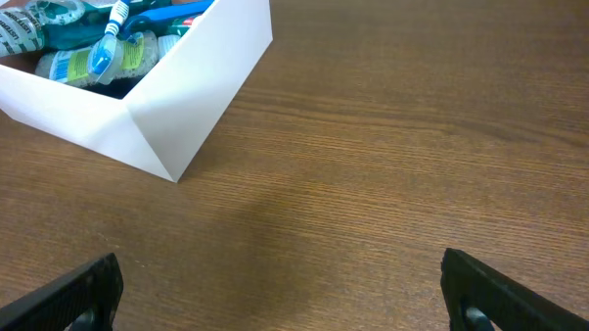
1. from the fingertips, is the teal bottle at (62, 23) under 100 millimeters away
Write 1 for yes and 0 for no.
0
